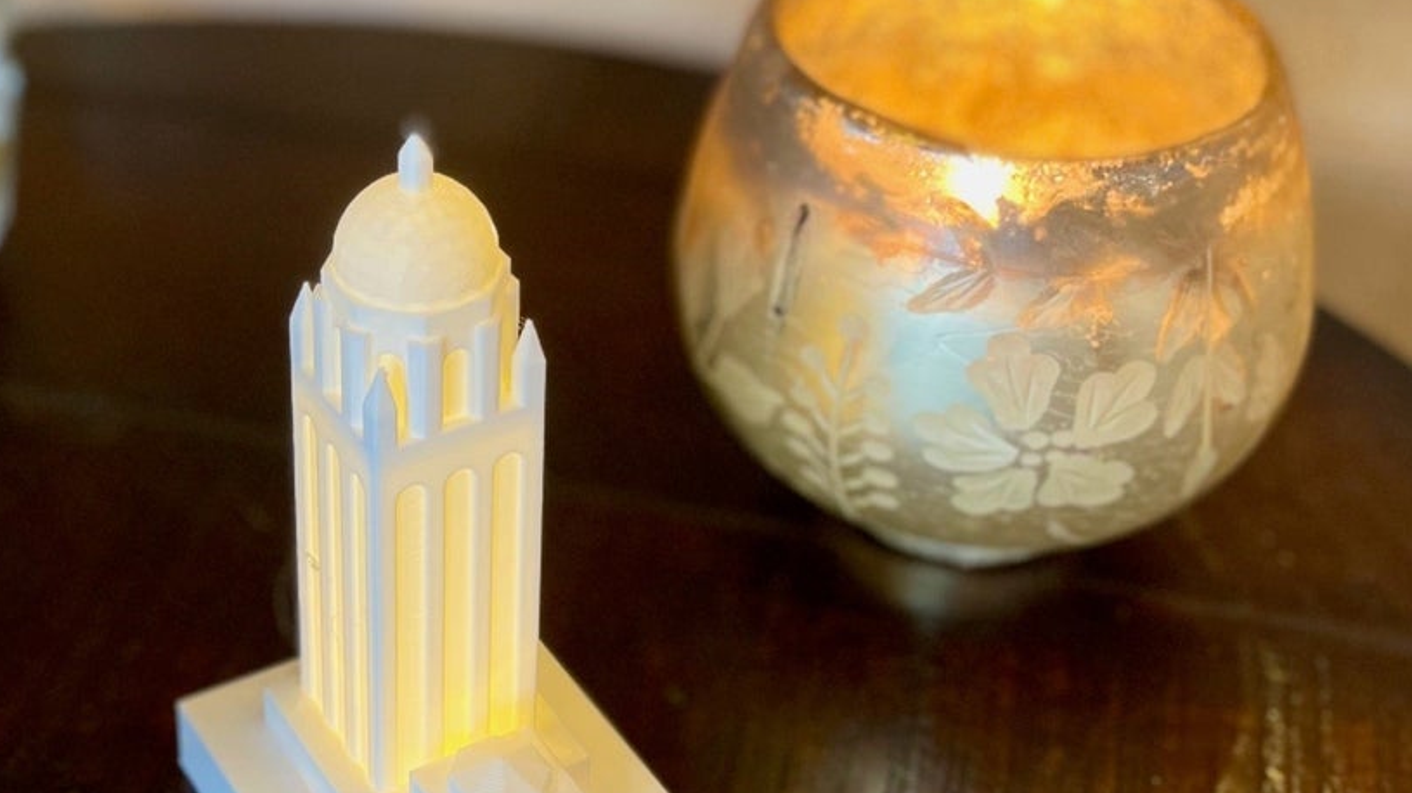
Input: Estimate how far from the lens the mercury glass votive holder is. (Unit: centimetres) Roughly is fine.
Output: approx. 63 centimetres
